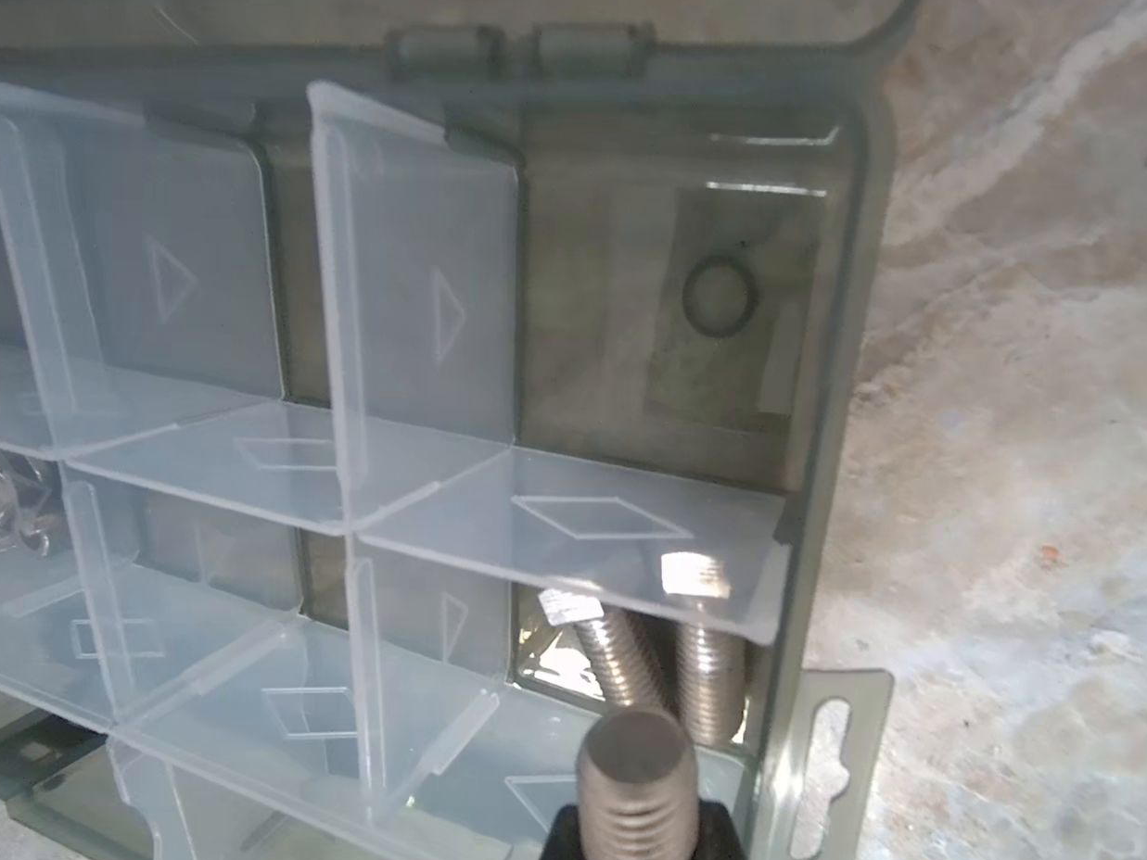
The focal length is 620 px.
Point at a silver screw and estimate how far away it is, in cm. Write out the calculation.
Location: (635, 761)
Opposite edges: (584, 853), (694, 850)
Size in pixels = sqrt((694 - 584)^2 + (853 - 850)^2) = 110 px
Physical size ≈ 1.3 cm
Distance = focal length * physical size / size in pixels = 620 * 1.3 / 110 = 7.3 cm
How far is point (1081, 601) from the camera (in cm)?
12.5
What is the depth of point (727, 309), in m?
0.131
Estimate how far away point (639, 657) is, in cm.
15.3
